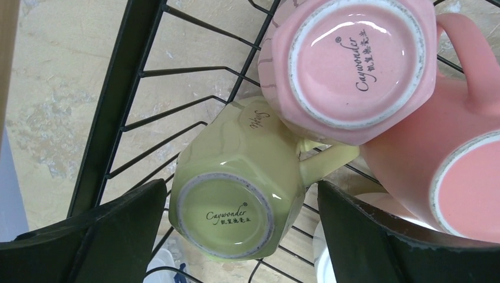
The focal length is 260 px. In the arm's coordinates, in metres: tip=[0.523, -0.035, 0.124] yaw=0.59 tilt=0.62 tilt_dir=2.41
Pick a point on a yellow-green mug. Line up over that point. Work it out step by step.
Yellow-green mug: pixel (243, 178)
Going straight down, the gripper lands at: (240, 184)
Gap right in the image: about 0.009 m
Gap up in the image: about 0.018 m
Image right, in the arm's axes = (cos(yaw), sin(yaw)) = (cos(0.59), sin(0.59)) = (0.831, 0.556)
Image up, in the arm's axes = (-sin(yaw), cos(yaw)) = (-0.556, 0.831)
Move = gap right * image right + gap up * image up = 0.009 * (0.831, 0.556) + 0.018 * (-0.556, 0.831) = (-0.003, 0.020) m
New position = tip + move = (0.523, -0.035) + (-0.003, 0.020) = (0.520, -0.015) m
Length of the move = sqrt((-0.003)^2 + 0.020^2) = 0.02022 m
Lined up already (within 0.02 m)? 0.02022 >= 0.02, so no
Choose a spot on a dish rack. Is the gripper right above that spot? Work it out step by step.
Dish rack: pixel (144, 11)
Going straight down, the gripper lands at: (240, 184)
Gap right in the image: about -0.023 m
Gap up in the image: about 0.081 m
Image right, in the arm's axes = (cos(yaw), sin(yaw)) = (cos(0.59), sin(0.59)) = (0.831, 0.556)
Image up, in the arm's axes = (-sin(yaw), cos(yaw)) = (-0.556, 0.831)
Move = gap right * image right + gap up * image up = -0.023 * (0.831, 0.556) + 0.081 * (-0.556, 0.831) = (-0.064, 0.055) m
New position = tip + move = (0.523, -0.035) + (-0.064, 0.055) = (0.459, 0.020) m
Length of the move = sqrt((-0.064)^2 + 0.055^2) = 0.084 m
Lined up (within 0.02 m)? 0.084 >= 0.02, so no
